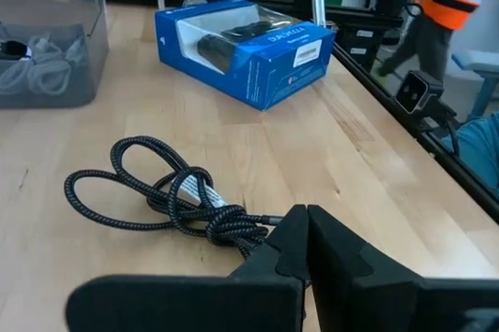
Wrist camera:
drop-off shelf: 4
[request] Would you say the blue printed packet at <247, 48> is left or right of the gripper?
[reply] left
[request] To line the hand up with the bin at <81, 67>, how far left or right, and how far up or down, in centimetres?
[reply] left: 20.5 centimeters, then up: 4.9 centimeters
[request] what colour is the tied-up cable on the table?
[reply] the cable is mostly black.
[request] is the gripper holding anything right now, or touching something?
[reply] looks like the end of the cord
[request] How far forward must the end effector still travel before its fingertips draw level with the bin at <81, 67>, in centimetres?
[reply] 21.4 centimeters
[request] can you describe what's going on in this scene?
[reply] a black gripper is reaching over a light wooden table where a cord lies loosely bundled. behind it there's a printed box with a clear window and a see-through container with cables inside. off to the right, past the table edge, part of a person in an orange top is visible.
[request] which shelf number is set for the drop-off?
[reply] the drop-off is set to shelf 4.
